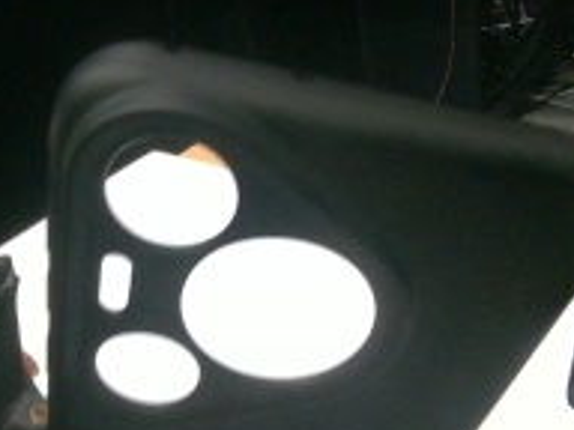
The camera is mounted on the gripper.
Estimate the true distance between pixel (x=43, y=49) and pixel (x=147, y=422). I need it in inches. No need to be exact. Close to 50 in.
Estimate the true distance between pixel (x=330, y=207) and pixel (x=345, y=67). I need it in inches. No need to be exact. Close to 62 in.
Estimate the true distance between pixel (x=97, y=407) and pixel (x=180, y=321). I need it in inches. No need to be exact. Close to 1 in.
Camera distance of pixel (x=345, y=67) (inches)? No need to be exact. Looks like 64 in.
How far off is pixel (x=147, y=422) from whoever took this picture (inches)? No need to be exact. It's about 5 in away.
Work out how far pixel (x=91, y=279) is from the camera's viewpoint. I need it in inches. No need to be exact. That's 4 in.
